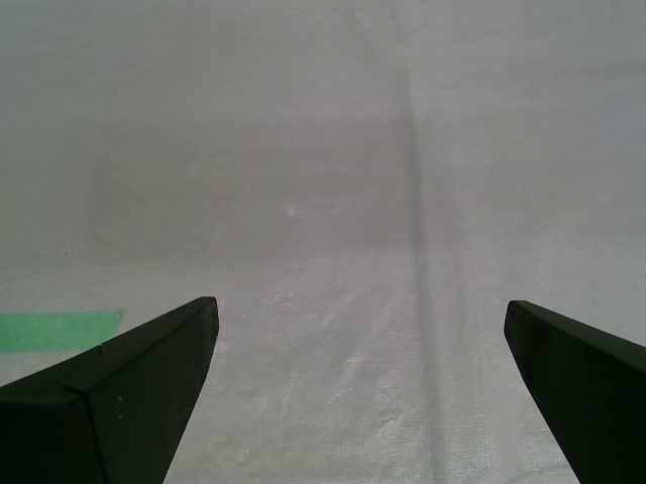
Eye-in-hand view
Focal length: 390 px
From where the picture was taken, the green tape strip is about 196 mm away.
